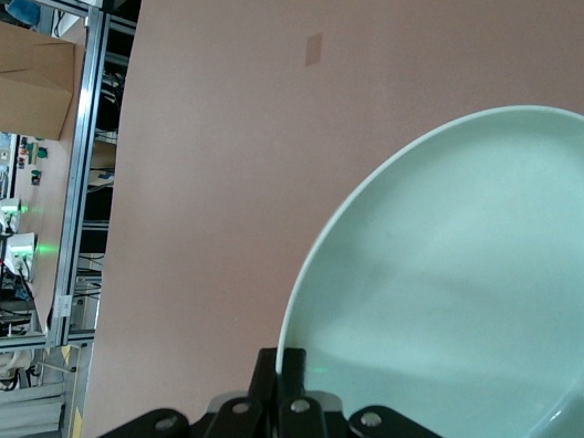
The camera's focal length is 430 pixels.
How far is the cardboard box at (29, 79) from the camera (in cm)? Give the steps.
Actual size ≈ 36.6 cm
Opposite edges: (19, 134), (39, 34)
Size in the image = √((39 − 19)² + (134 − 34)²) = 102 px
Distance from the camera = focal length × actual size ÷ size in the image = 430 × 36.6 ÷ 102 = 154.3 cm
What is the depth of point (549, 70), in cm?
24.0
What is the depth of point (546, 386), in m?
0.202
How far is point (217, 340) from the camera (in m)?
0.518
